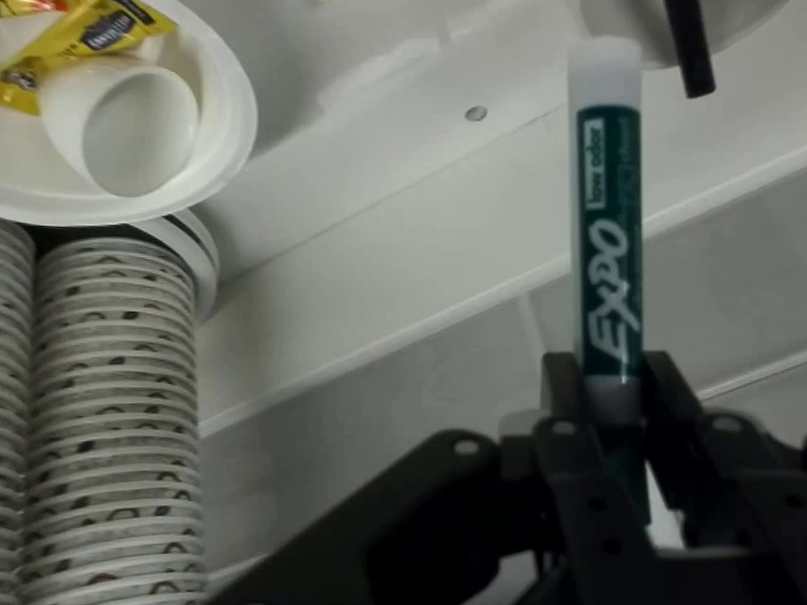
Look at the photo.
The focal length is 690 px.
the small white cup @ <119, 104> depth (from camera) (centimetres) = 32.0
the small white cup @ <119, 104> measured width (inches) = 2.6
